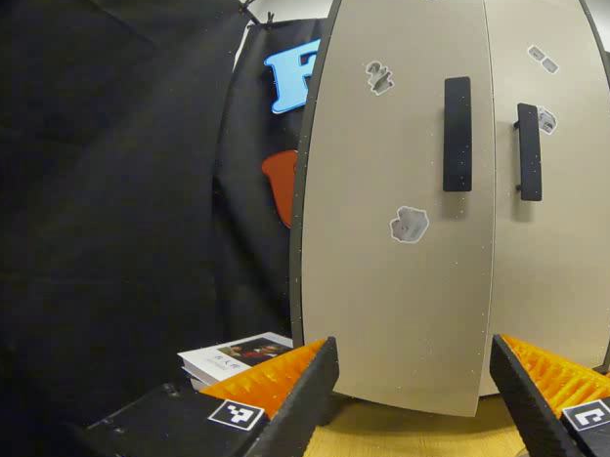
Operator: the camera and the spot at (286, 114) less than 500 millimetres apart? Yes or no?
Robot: No
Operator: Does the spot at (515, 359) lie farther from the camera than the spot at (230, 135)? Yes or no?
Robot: No
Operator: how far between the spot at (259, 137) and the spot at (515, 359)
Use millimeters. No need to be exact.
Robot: 924
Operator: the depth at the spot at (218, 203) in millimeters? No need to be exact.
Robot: 933
